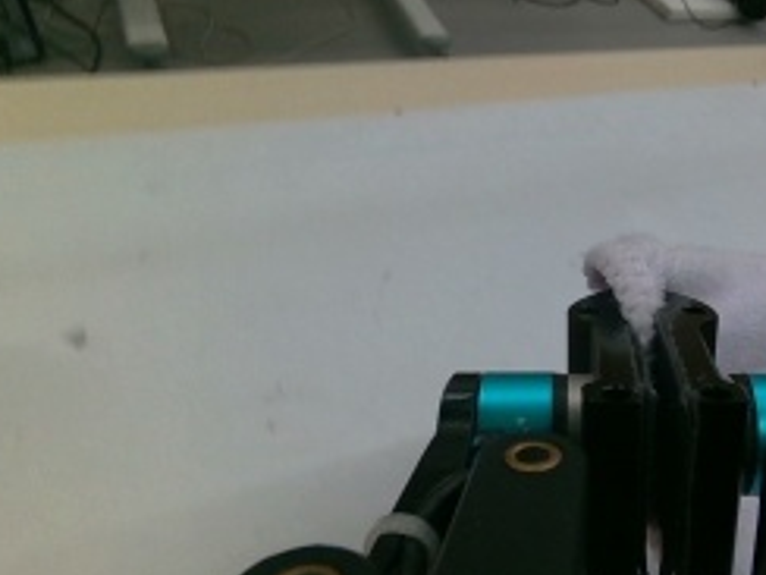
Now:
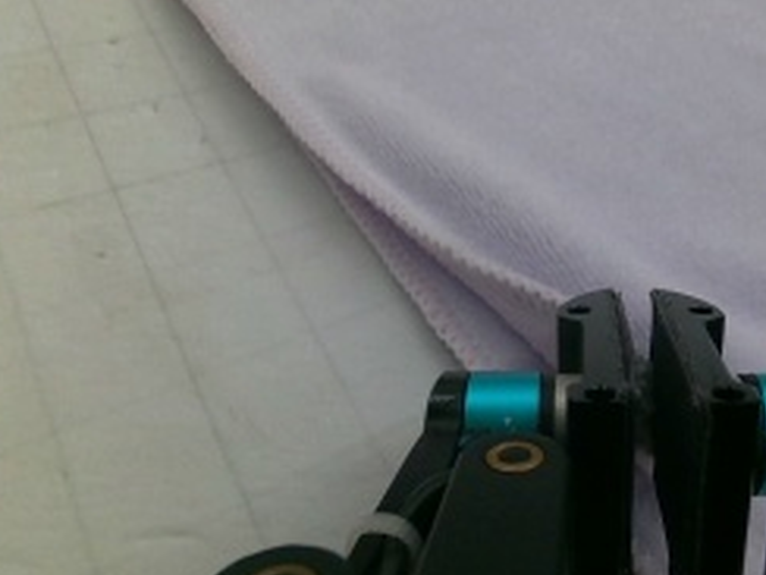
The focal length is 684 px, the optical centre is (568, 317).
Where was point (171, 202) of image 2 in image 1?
out of view
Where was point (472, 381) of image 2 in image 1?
on the gripper
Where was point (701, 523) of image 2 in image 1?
on the gripper
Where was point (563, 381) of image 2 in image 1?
on the gripper
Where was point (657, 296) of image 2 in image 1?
on the gripper
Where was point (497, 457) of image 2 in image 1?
on the gripper
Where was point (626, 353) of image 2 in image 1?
on the gripper
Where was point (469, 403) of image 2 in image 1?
on the gripper
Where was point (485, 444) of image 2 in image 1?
on the gripper
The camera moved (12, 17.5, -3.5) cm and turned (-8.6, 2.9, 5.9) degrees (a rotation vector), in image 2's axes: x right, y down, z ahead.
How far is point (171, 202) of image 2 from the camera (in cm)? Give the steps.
Match in image 1: out of view, so can't triangulate
Estimated depth ≈ 13.1 cm
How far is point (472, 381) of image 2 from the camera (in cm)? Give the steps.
Match in image 1: it moves with the camera, so can't triangulate
Estimated depth ≈ 8.5 cm
